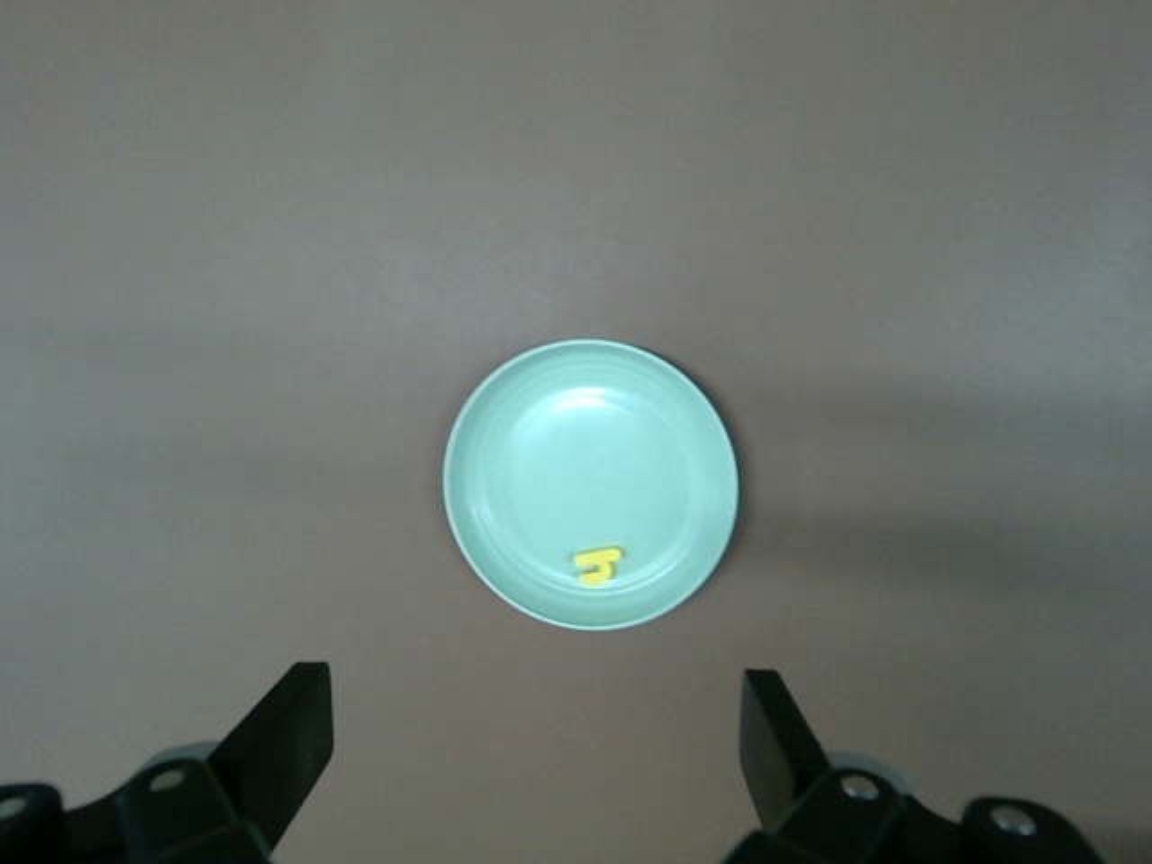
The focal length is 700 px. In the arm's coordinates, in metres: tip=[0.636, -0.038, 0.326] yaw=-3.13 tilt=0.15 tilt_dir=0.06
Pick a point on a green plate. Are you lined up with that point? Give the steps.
Green plate: pixel (589, 463)
Going straight down, the gripper lands at: (640, 483)
Offset right in the image ≈ -0.035 m
Offset up in the image ≈ 0.014 m
Image right, in the arm's axes = (cos(yaw), sin(yaw)) = (cos(-3.13), sin(-3.13)) = (-1.000, -0.012)
Image up, in the arm's axes = (-sin(yaw), cos(yaw)) = (0.012, -1.000)
Move = offset right · image right + offset up · image up = -0.035 · (-1.000, -0.012) + 0.014 · (0.012, -1.000) = (0.035, -0.014) m
New position = tip + move = (0.636, -0.038) + (0.035, -0.014) = (0.671, -0.052) m
Distance to move = √(0.035² + (-0.014)²) = 0.038 m
Lined up (within 0.02 m)? 0.038 ≥ 0.02, so no
